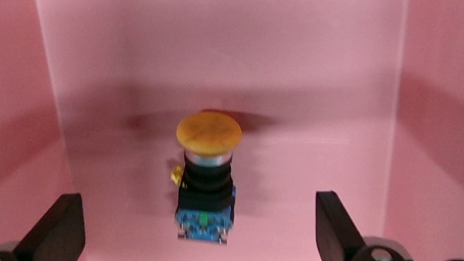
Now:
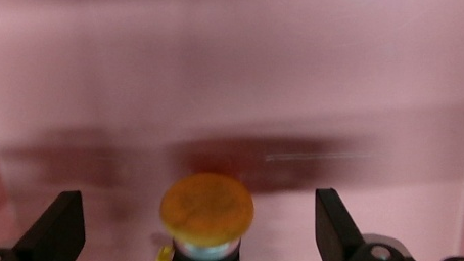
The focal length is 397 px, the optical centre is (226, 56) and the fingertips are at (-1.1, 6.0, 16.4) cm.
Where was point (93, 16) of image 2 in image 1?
out of view
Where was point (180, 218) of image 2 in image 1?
[190, 136]
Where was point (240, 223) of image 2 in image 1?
[232, 140]
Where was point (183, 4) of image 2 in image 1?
out of view
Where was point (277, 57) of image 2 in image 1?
[261, 29]
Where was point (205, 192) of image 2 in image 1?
[208, 121]
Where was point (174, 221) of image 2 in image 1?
[185, 138]
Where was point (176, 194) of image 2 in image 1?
[187, 123]
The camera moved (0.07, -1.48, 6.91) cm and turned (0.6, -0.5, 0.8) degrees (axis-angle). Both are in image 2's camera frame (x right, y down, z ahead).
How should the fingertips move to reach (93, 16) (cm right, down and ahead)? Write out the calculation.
Match in image 1: out of view, so can't triangulate
Depth ≈ 16.3 cm
Right of the camera = (x - centre x) · depth / focal length = (93 - 226) · 16.3 / 397 = -5.5 cm
Down from the camera = (y - centre y) · depth / focal length = (16 - 56) · 16.3 / 397 = -1.6 cm
From the fingertips = (right, down, depth) - fingertips = (-5.5, -1.6, 16.3) - (-1.1, 6.0, 16.4) = (-4.4, -7.6, -0.1) cm
Would closing now pinch that exact spot? no
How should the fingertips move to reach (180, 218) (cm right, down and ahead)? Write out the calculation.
Match in image 1: (190, 136)
Lens distortion: small
Without the rotation = (190, 136) rotated by (-0.6, 0.5, -0.8) degrees = (195, 141)
Disparity in y = 141 - 218 = -77 px
Pixels from centre = 141 - 56 = 85 px
Depth = (focal length · move down - pixels from centre · move ahead) / disparity = (397 · (-1.48) - 85 · 6.91) / (-77) = (-587.56 - 587.35) / (-77) = -1174.91 / (-77) = 15.3 cm
Right of the camera = (x - centre x) · depth / focal length = (180 - 226) · 15.3 / 397 = -1.8 cm
Down from the camera = (y - centre y) · depth / focal length = (218 - 56) · 15.3 / 397 = 6.2 cm
From the fingertips = (right, down, depth) - fingertips = (-1.8, 6.2, 15.3) - (-1.1, 6.0, 16.4) = (-0.7, 0.2, -1.1) cm
Would closing now pinch that exact spot? yes
